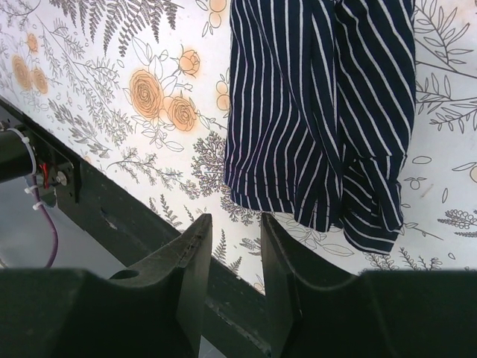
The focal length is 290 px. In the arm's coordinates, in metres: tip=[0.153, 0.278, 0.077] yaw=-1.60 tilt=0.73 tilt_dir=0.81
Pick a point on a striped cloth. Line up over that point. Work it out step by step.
Striped cloth: pixel (323, 68)
Going straight down, the gripper lands at: (271, 193)
Offset right in the image ≈ 0.028 m
Offset up in the image ≈ 0.072 m
Image right, in the arm's axes = (cos(yaw), sin(yaw)) = (cos(-1.60), sin(-1.60)) = (-0.029, -1.000)
Image up, in the arm's axes = (-sin(yaw), cos(yaw)) = (1.000, -0.029)
Move = offset right * image right + offset up * image up = 0.028 * (-0.029, -1.000) + 0.072 * (1.000, -0.029) = (0.071, -0.030) m
Target = tip + move = (0.153, 0.278) + (0.071, -0.030) = (0.224, 0.248) m
Distance to move = sqrt(0.071^2 + (-0.030)^2) = 0.077 m
Lined up before the move (within 0.02 m)? 0.077 >= 0.02, so no
